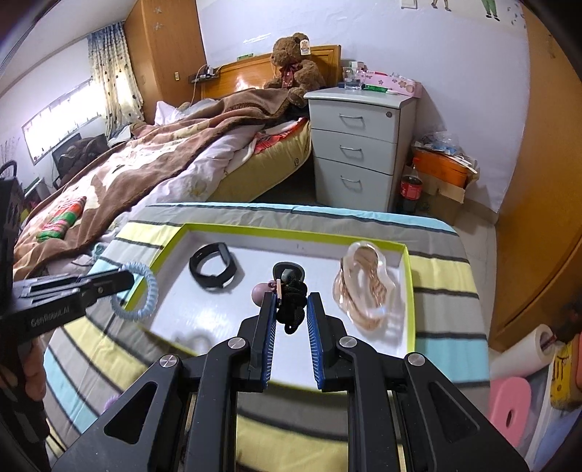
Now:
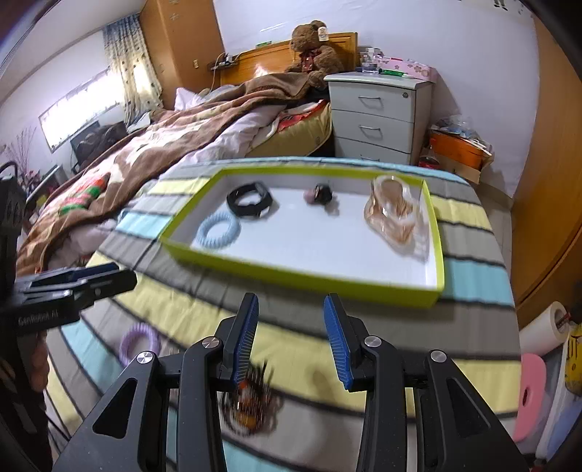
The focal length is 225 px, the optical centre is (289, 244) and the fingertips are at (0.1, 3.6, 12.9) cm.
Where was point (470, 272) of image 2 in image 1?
[446, 350]
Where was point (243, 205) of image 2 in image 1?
[205, 275]
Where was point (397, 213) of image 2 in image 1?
[370, 288]
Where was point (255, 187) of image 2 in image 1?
[219, 249]
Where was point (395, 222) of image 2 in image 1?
[364, 315]
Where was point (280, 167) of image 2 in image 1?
[246, 227]
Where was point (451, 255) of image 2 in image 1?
[427, 333]
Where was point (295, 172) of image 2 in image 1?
[262, 234]
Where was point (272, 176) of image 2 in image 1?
[238, 236]
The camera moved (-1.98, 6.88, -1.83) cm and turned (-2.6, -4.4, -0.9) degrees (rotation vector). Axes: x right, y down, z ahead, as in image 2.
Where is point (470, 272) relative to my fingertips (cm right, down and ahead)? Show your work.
Match in image 1: (446, 350)
Lens distortion: too large to triangulate
Estimated depth ≈ 16.5 cm
Right of the camera ≈ 17.8 cm
Down from the camera ≈ 2.8 cm
Offset = (right, down, depth) − fingertips = (17.8, 2.8, 16.5) − (0.1, 3.6, 12.9) = (17.7, -0.8, 3.6) cm
Between the fingers? no
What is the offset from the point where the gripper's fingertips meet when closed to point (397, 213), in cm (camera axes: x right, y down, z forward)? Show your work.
Match in image 1: (370, 288)
Lens distortion: too large to triangulate
Estimated depth ≈ 18.5 cm
Right of the camera ≈ 9.8 cm
Down from the camera ≈ -2.8 cm
Offset = (right, down, depth) − fingertips = (9.8, -2.8, 18.5) − (0.1, 3.6, 12.9) = (9.7, -6.4, 5.6) cm
Between the fingers? no
